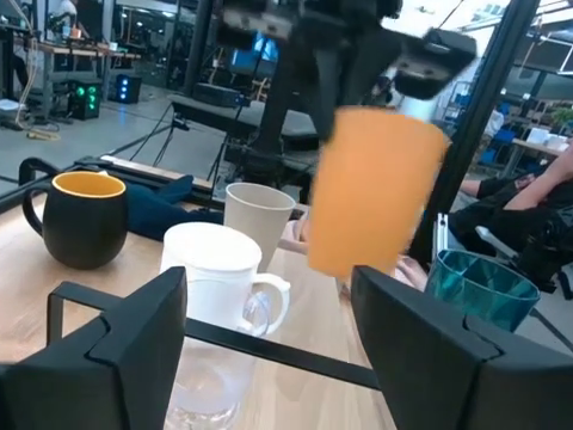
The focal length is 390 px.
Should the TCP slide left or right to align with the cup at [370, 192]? Right.
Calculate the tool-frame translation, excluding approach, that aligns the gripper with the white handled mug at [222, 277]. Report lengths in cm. Left: 2.1 centimeters and down: 9.4 centimeters.
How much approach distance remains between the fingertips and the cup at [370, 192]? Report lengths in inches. Approx. 5.1 inches.
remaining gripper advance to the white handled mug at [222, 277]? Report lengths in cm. Approx. 17.8 centimeters.
